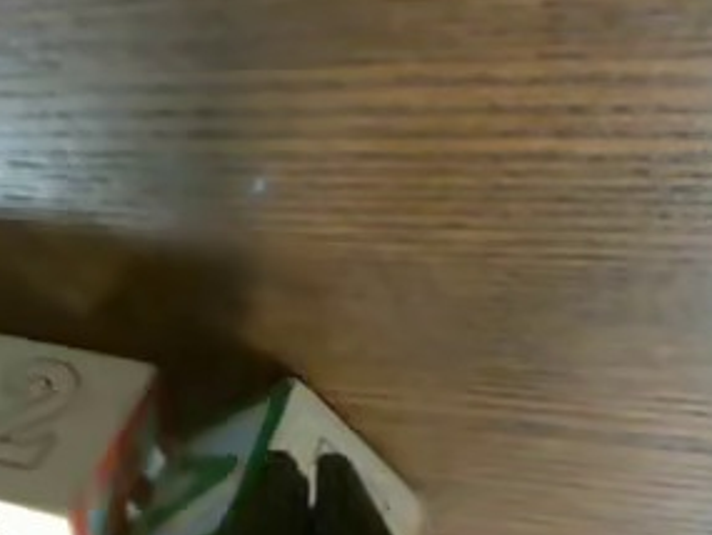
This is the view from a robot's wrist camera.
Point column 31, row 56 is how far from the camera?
Around 9.9 centimetres.
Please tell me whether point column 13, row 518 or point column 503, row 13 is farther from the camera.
Point column 13, row 518.
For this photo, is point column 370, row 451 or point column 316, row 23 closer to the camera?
Point column 316, row 23.
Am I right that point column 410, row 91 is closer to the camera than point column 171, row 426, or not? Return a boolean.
True
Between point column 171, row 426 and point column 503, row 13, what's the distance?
Around 8.3 centimetres.
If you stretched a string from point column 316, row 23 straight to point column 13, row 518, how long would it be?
Around 7.5 centimetres.
